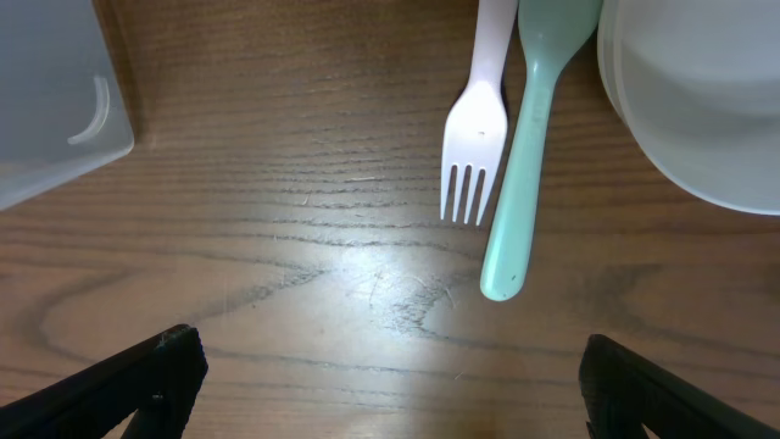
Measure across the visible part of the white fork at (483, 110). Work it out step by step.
Actual span ≈ 2.1 cm
Opposite edges: (454, 106), (506, 114)
Span in pixels = √((506 - 454)² + (114 - 106)²) = 53 px
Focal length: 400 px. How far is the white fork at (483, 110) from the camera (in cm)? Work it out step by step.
Distance from the camera = focal length · actual span / span in pixels = 400 · 2.1 / 53 = 15.8 cm
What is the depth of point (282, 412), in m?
0.244
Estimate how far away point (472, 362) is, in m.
0.215
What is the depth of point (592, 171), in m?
0.171
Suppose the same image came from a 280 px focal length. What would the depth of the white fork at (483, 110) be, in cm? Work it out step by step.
Distance from the camera = focal length · actual span / span in pixels = 280 · 2.1 / 53 = 11.1 cm
